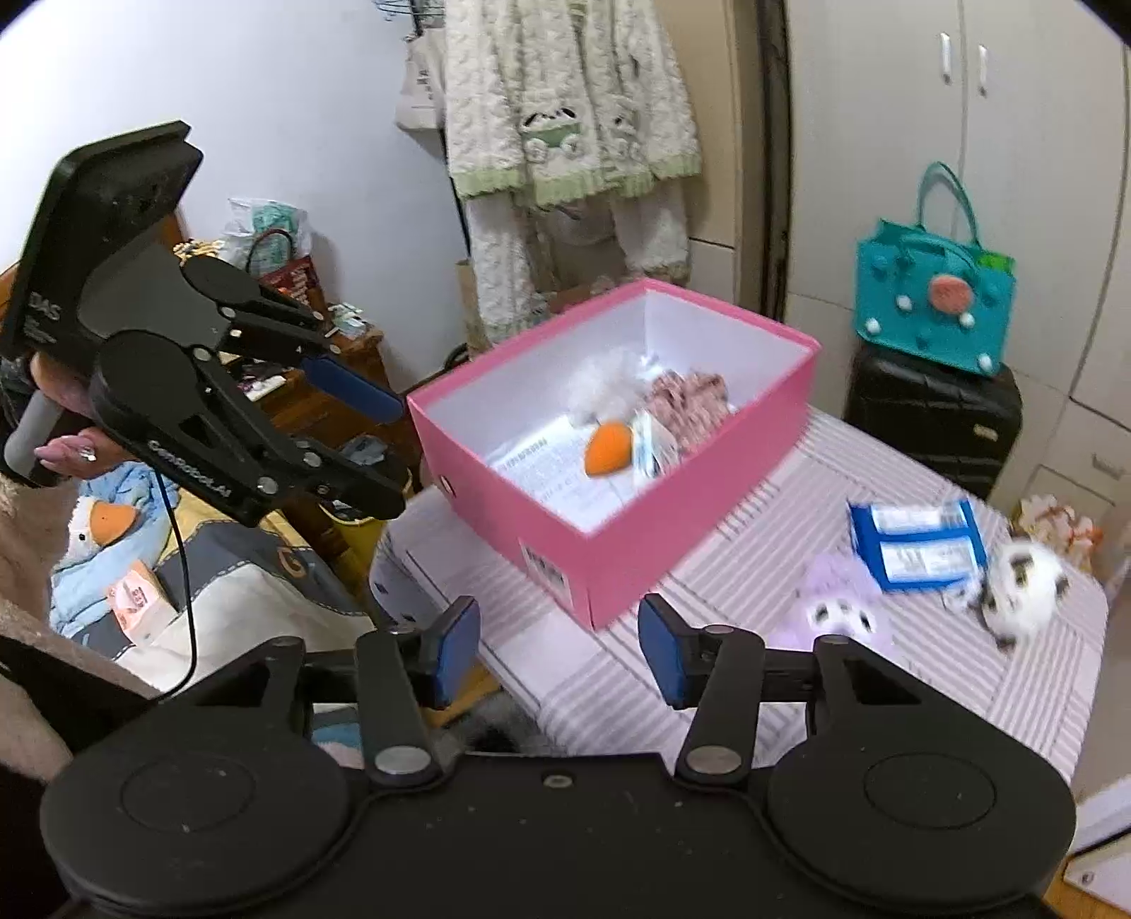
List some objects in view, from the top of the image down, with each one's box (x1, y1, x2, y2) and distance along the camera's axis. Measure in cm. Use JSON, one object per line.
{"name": "white fleece robe", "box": [445, 0, 701, 342], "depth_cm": 76.4}
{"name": "teal felt bag", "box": [854, 162, 1015, 376], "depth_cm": 67.7}
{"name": "pink box", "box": [408, 280, 820, 629], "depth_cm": 29.2}
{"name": "black suitcase", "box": [845, 341, 1022, 498], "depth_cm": 70.8}
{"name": "white fluffy toy", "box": [566, 347, 647, 427], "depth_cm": 47.7}
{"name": "orange plush toy", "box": [584, 422, 633, 477], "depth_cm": 43.9}
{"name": "blue wipes package", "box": [849, 500, 986, 592], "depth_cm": 34.2}
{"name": "purple plush toy", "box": [766, 554, 902, 665], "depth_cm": 29.9}

